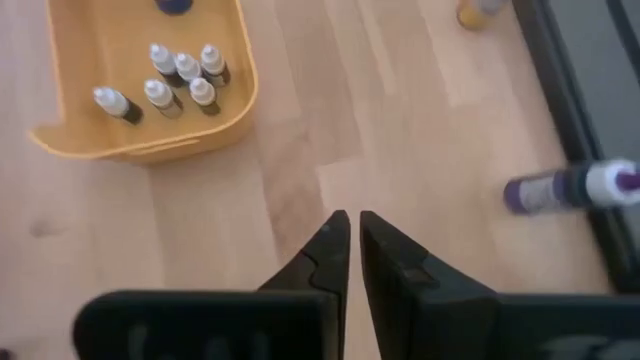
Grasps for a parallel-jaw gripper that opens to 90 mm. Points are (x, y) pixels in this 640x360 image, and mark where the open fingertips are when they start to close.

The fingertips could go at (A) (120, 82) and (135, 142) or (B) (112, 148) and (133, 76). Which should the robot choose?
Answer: A

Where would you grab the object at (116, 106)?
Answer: [[107, 119], [144, 103]]

